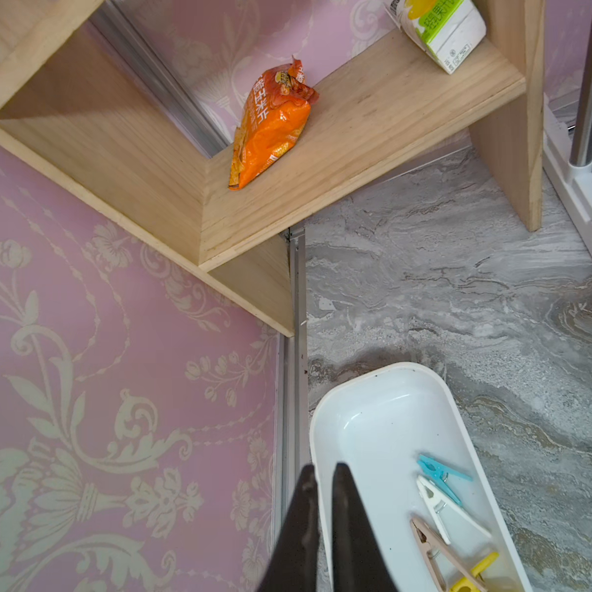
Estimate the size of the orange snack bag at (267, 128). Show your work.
Actual size: about 16.8 cm
Opposite edges: (238, 189), (300, 61)
Apparent size = sqrt((300 - 238)^2 + (189 - 61)^2) = 142 px
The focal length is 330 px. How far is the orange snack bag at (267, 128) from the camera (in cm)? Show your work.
Depth = focal length * actual size / apparent size = 330 * 16.8 / 142 = 39.0 cm
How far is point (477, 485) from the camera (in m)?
0.337
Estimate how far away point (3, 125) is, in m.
0.253
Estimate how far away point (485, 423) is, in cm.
36.7
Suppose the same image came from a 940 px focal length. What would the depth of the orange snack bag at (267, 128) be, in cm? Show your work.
Depth = focal length * actual size / apparent size = 940 * 16.8 / 142 = 111.2 cm
